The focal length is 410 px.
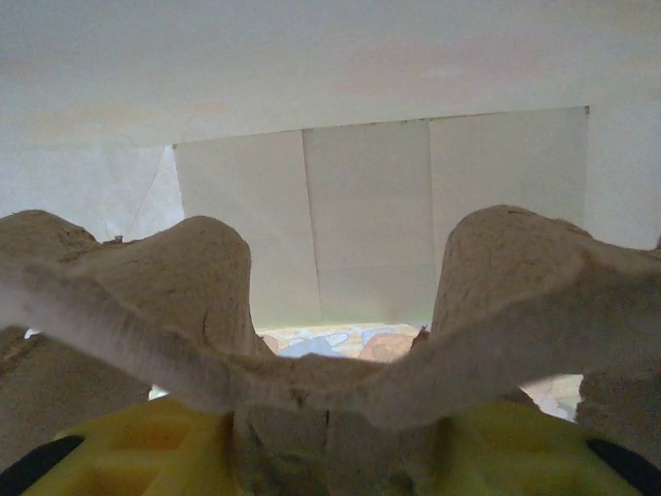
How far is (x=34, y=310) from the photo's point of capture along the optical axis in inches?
2.35

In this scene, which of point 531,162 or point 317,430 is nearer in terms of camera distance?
point 317,430

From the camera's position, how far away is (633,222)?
0.20 m

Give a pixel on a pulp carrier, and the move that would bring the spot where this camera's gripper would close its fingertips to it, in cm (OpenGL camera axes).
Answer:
(311,386), offset (-0.4, 0.9, 2.2)

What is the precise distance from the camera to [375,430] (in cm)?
7.0

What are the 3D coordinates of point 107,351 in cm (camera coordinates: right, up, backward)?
(-3.4, -1.6, -6.1)

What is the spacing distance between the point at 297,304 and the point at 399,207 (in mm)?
79

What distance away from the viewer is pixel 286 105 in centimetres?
21.2

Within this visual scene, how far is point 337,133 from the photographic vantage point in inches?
8.09

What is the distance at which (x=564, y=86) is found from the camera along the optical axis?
18.4 centimetres

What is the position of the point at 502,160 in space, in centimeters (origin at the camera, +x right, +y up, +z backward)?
(8.5, 4.3, -19.7)

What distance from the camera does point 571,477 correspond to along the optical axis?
5.8cm

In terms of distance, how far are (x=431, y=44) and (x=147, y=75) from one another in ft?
0.47

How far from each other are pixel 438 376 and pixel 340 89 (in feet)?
0.57

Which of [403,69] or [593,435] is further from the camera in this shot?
[403,69]

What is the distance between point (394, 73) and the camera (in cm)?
19.4

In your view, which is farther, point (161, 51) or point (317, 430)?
point (161, 51)

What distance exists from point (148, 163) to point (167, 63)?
0.176 feet
